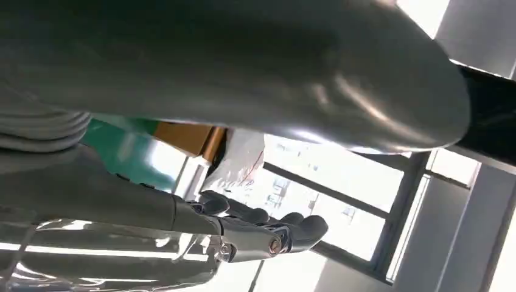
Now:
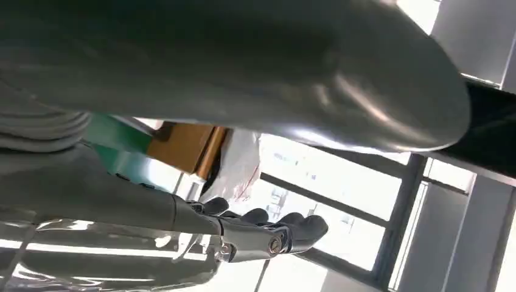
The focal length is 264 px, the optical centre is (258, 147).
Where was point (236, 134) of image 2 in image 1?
hidden
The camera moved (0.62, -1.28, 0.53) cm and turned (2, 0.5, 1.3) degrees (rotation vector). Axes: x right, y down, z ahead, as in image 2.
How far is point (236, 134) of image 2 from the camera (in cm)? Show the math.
Match in image 1: hidden, so can't triangulate
Estimated depth ≈ 58.3 cm
